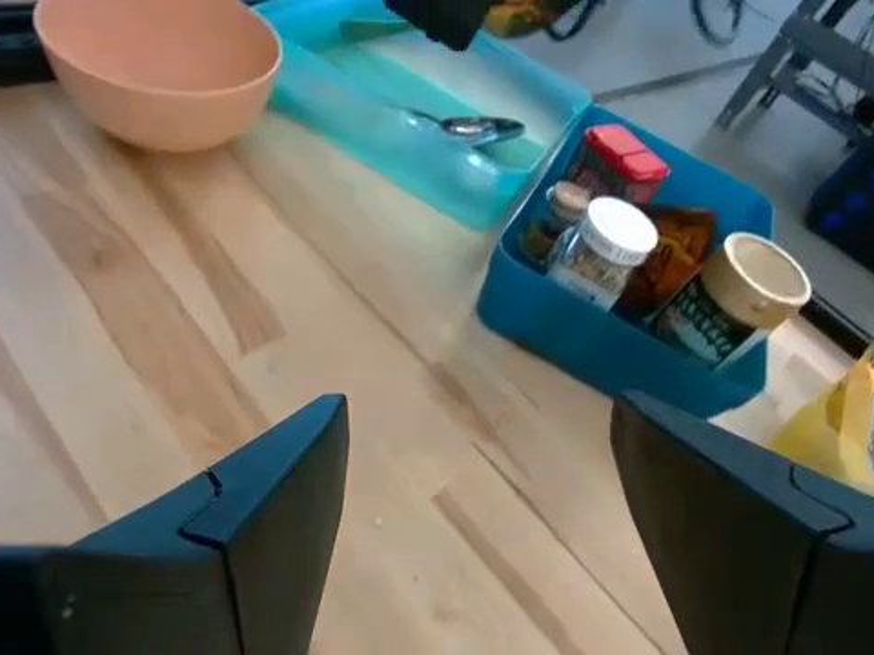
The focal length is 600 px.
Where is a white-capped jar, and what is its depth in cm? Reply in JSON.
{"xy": [605, 246], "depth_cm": 33.4}
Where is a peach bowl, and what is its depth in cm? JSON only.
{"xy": [162, 62], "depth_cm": 44.4}
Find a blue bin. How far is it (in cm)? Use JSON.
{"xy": [569, 330], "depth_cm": 37.7}
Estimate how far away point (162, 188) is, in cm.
40.3
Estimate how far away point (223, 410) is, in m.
0.32
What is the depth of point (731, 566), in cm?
7.2
